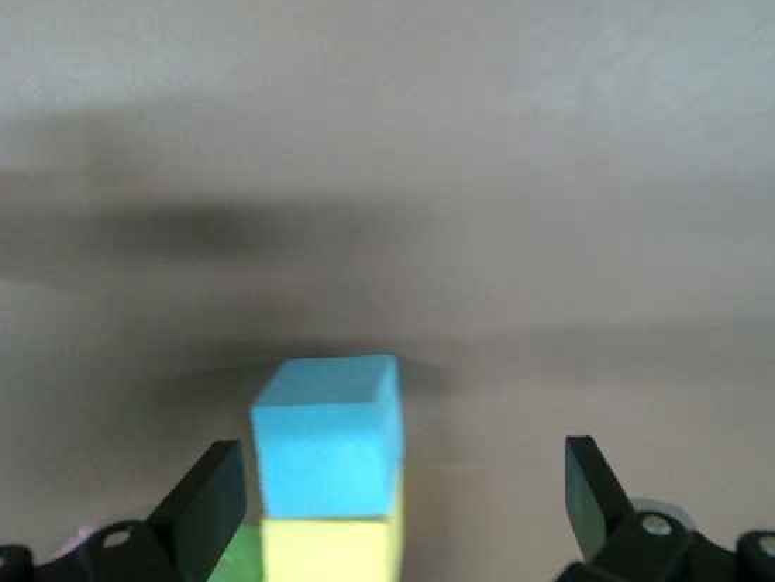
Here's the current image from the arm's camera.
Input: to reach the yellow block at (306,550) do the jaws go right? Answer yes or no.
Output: no
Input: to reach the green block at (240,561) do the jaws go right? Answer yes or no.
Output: no
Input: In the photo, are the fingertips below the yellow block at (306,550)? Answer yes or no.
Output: no
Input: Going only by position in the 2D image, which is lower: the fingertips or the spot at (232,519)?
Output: the spot at (232,519)
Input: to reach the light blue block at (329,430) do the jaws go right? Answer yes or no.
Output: no
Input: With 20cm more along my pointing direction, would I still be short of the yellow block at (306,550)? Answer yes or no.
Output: no
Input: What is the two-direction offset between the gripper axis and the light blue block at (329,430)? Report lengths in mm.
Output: 40 left, then 33 down
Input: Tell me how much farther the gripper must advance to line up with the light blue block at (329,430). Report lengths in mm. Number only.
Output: 79
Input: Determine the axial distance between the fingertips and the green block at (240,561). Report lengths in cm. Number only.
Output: 11.3
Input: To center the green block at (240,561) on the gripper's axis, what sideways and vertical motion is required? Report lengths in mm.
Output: 97 left, then 123 down
